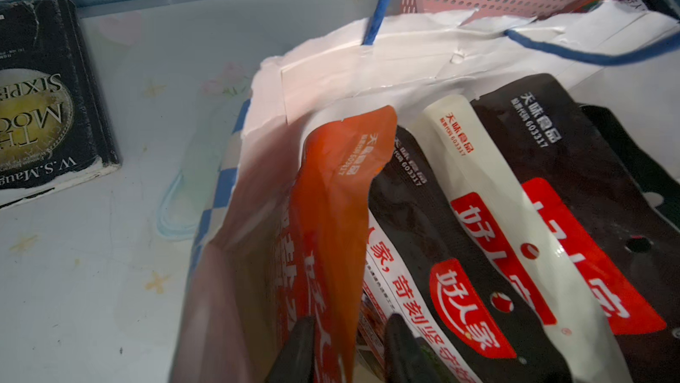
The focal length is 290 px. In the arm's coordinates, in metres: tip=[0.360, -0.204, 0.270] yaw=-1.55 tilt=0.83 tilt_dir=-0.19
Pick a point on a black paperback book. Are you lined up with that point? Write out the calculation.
Black paperback book: at (41, 133)
Where the gripper would land if it went straight down: (349, 319)
Gap right in the image ≈ -0.279 m
Gap up in the image ≈ 0.138 m
Image right, in the arm's axes = (cos(yaw), sin(yaw)) = (cos(-1.55), sin(-1.55)) = (0.021, -1.000)
Image up, in the arm's axes = (-sin(yaw), cos(yaw)) = (1.000, 0.021)
Move = gap right × image right + gap up × image up = -0.279 × (0.021, -1.000) + 0.138 × (1.000, 0.021) = (0.132, 0.282) m
New position = tip + move = (0.360, -0.204) + (0.132, 0.282) = (0.492, 0.078) m
Length of the move = √(0.132² + 0.282²) = 0.311 m
Lined up (within 0.02 m)? 0.311 ≥ 0.02, so no
